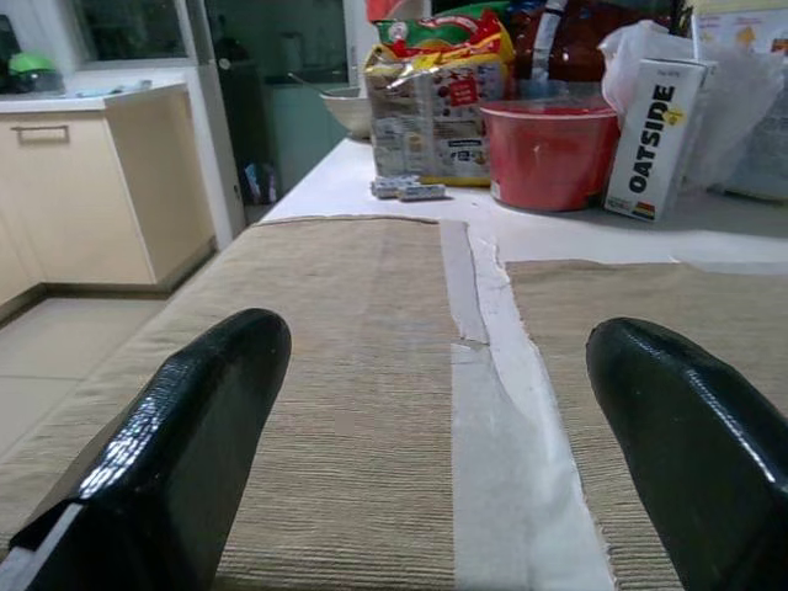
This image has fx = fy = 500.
- What does the Oatside carton measure across?
[A] 2.7 centimeters
[B] 5.2 centimeters
- B
- length the Oatside carton please
[A] 11.9 centimeters
[B] 25.7 centimeters
- A
